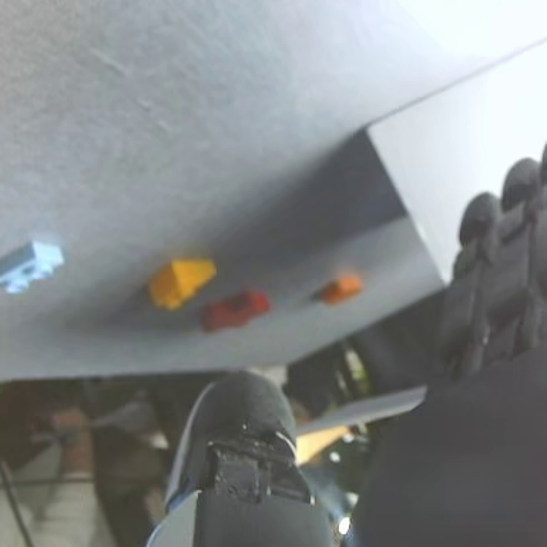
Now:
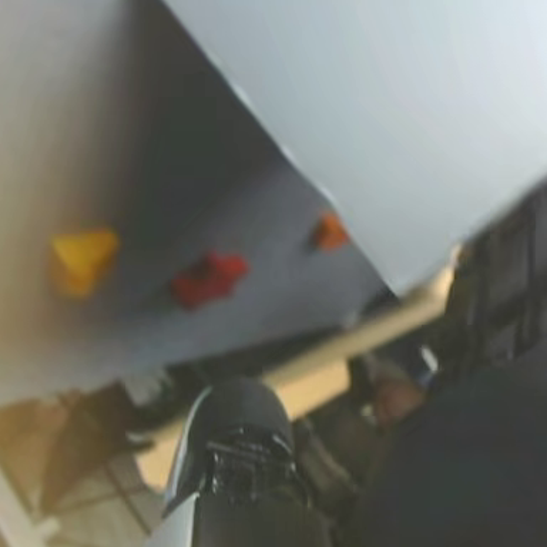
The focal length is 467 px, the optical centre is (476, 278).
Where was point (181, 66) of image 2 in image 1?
[339, 175]
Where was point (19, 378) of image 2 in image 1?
[44, 360]
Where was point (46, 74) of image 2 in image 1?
[269, 167]
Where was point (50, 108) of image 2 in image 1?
[253, 184]
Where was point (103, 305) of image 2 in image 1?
[152, 315]
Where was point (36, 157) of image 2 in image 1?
[218, 209]
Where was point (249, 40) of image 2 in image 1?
[433, 200]
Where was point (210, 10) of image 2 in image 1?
[409, 173]
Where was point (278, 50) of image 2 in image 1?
[450, 213]
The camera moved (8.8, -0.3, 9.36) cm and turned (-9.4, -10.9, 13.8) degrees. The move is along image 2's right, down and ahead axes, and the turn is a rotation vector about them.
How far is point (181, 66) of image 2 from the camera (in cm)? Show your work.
In image 1: (339, 175)
Lens distortion: small
Without the rotation = (339, 175) rotated by (9.4, 10.9, -13.8) degrees = (397, 124)
Parallax in x = 397 − 181 = 216 px
Pixels from centre = 397 − 476 = -79 px
Depth = (focal length × move right − pixels from centre × move ahead) ÷ parallax = (467 × 8.8 − (-79) × 9.36) ÷ 216 = (4109.6 − (-739.44)) ÷ 216 = 4849.04 ÷ 216 = 22.4 cm
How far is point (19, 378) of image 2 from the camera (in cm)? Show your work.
In image 1: (44, 360)
Lens distortion: too large to triangulate
Depth ≈ 33.5 cm
